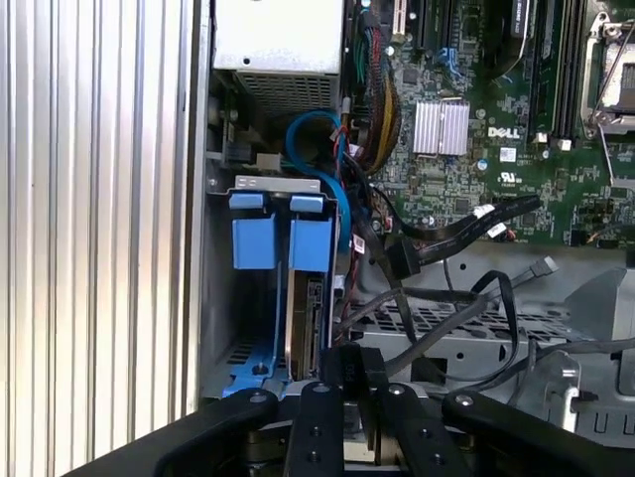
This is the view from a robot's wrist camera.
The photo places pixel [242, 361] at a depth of 25.5 cm.
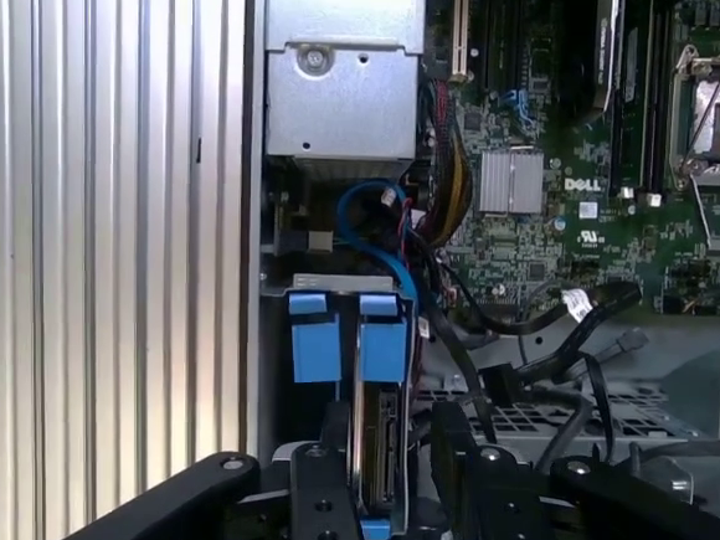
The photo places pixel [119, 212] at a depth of 36.6 cm.
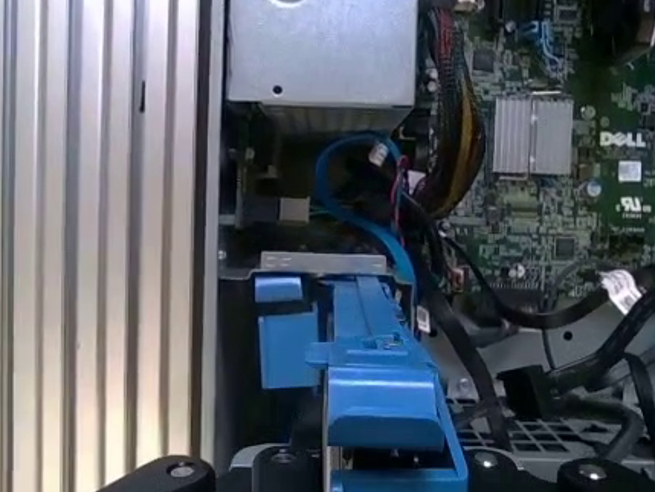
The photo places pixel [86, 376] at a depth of 37.3 cm.
